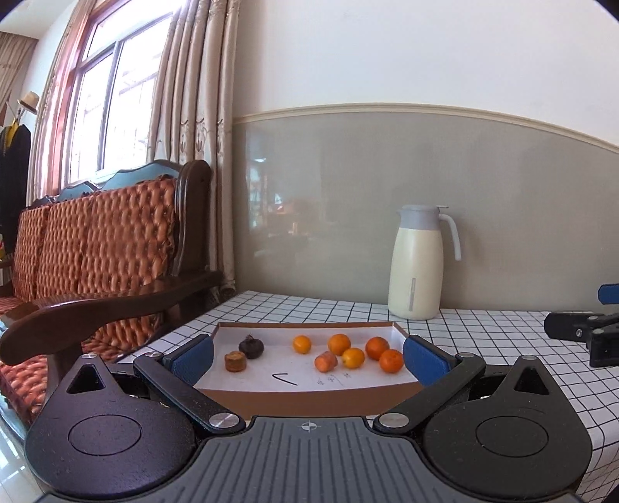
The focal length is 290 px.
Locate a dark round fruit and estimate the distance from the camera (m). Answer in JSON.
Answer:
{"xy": [250, 346], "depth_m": 0.471}

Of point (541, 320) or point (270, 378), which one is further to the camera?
point (541, 320)

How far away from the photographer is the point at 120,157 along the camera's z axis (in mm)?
1189

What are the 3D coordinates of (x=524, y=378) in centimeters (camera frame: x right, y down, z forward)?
(7.4, 3.8, 7.3)

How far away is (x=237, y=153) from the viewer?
0.878 m

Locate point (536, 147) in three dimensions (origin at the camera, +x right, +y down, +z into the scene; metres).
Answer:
(0.682, -0.361, 0.611)

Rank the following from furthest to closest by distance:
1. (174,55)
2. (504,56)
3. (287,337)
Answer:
(174,55), (504,56), (287,337)

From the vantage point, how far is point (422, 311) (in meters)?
0.653

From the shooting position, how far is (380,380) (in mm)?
414

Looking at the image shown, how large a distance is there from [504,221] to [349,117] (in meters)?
0.545

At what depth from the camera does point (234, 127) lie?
2.845 ft

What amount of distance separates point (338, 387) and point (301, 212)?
572 mm

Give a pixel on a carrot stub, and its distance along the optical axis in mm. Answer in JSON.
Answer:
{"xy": [326, 361], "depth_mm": 438}

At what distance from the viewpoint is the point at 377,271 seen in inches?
32.10

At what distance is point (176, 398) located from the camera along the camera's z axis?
6.6cm

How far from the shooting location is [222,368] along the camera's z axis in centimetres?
43.4

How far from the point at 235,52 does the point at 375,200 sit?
71.1 centimetres

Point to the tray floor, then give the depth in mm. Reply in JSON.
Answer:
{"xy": [284, 379], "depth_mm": 415}

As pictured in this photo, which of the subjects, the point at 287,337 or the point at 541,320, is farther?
the point at 541,320

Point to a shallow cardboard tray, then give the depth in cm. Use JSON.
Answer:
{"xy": [302, 402], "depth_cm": 31.6}

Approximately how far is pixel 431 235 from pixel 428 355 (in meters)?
0.584

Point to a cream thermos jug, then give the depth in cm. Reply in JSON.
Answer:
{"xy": [416, 263], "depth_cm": 64.2}
